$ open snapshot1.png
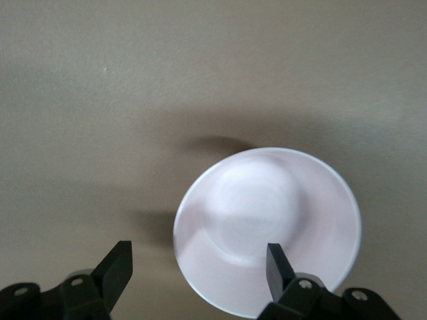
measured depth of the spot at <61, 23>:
7.0 inches
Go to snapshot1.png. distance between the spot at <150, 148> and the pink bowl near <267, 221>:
4.2 inches
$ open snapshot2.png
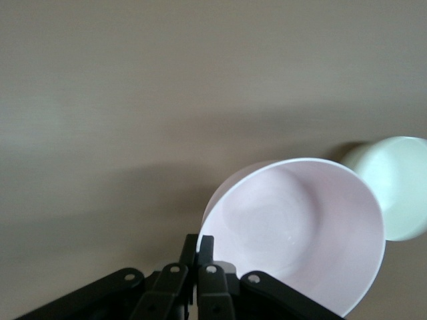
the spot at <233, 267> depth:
5.2 inches
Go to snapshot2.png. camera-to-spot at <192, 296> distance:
5.2 inches
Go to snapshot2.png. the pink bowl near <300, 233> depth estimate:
7.9 inches
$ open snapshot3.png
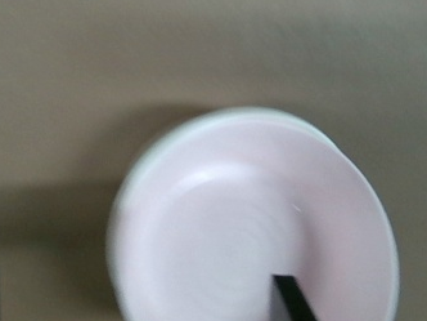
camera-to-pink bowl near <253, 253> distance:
10.0 inches
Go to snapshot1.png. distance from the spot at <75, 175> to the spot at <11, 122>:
2.3 inches
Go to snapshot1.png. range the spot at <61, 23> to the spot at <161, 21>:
2.7 inches
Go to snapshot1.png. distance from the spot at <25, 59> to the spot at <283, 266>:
8.5 inches
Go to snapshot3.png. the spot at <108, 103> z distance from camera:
9.3 inches
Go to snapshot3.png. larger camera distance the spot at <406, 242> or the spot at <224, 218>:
The spot at <406, 242>
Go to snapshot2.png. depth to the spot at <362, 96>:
12.1 inches
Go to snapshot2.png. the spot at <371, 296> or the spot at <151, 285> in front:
The spot at <151, 285>
